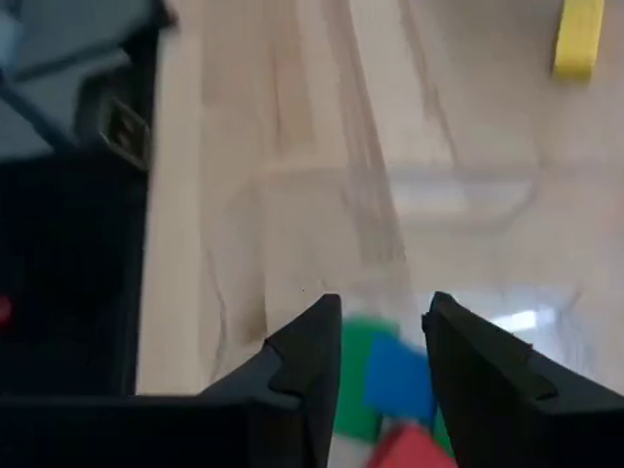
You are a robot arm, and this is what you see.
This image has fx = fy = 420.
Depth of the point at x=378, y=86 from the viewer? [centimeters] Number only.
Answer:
31.1
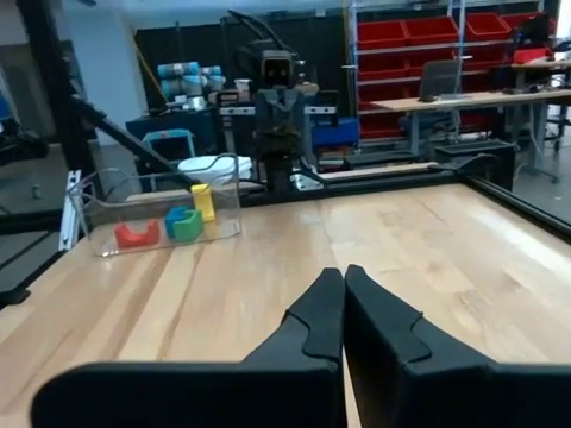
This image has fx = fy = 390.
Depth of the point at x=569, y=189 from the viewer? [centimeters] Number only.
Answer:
284.9
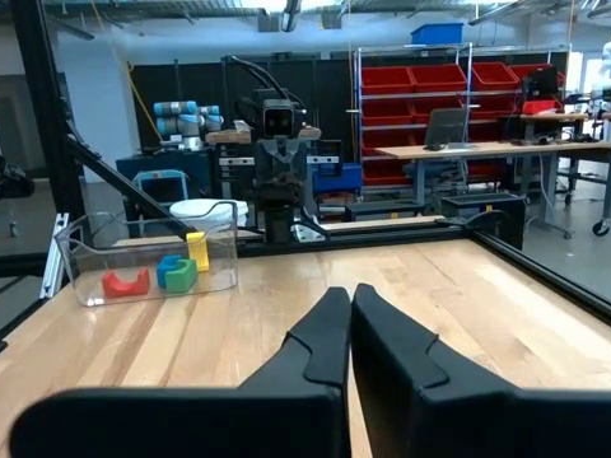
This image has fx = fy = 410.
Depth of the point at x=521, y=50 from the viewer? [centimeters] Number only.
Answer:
408.0
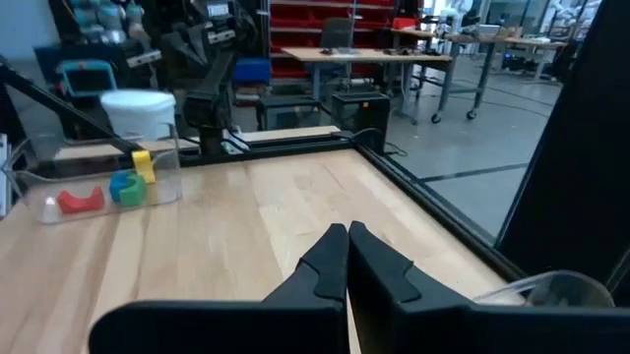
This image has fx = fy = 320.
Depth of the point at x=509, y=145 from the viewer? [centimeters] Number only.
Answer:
316.8
